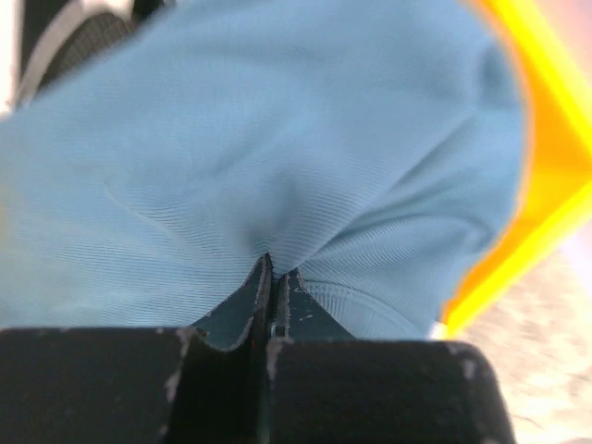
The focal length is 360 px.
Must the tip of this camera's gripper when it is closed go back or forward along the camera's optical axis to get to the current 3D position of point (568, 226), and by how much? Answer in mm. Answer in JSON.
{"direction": "forward", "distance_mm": 58}

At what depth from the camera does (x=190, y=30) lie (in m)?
0.141

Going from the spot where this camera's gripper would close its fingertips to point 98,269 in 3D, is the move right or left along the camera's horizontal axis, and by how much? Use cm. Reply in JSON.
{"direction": "left", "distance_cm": 7.6}

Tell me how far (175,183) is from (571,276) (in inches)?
11.94

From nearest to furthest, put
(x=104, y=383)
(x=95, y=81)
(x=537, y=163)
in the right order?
(x=104, y=383)
(x=95, y=81)
(x=537, y=163)

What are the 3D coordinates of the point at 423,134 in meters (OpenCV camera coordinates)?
(0.052, -0.037, 0.147)

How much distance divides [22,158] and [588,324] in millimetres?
386

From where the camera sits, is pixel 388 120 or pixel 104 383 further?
pixel 388 120

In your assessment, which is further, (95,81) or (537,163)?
(537,163)

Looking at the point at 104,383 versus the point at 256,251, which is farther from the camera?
the point at 256,251

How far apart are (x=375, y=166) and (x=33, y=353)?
0.127 metres

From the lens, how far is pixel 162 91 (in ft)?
0.472

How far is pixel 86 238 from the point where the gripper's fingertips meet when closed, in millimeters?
82

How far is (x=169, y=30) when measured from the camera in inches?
5.50

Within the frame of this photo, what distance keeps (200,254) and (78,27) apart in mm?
104

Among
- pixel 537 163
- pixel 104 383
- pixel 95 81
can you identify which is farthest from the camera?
pixel 537 163

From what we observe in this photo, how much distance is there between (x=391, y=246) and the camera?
0.144m

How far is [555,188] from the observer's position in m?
0.219

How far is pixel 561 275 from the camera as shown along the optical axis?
280mm

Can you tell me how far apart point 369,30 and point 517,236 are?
146 millimetres

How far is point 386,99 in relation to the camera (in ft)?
0.497

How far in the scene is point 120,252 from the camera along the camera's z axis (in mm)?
150

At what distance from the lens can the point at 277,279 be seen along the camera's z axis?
0.394ft

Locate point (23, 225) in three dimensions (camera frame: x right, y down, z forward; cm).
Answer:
(-11.3, 0.0, 14.9)

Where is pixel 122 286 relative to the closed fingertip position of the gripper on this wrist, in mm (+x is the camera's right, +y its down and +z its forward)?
(-66, 8, 2)

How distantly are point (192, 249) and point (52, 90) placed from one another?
8.4 centimetres

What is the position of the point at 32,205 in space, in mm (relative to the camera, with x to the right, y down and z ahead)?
(-108, -8, 148)
